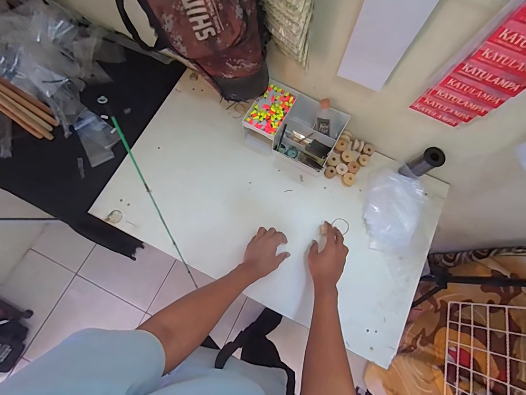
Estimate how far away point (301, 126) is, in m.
0.653
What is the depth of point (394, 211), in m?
0.666
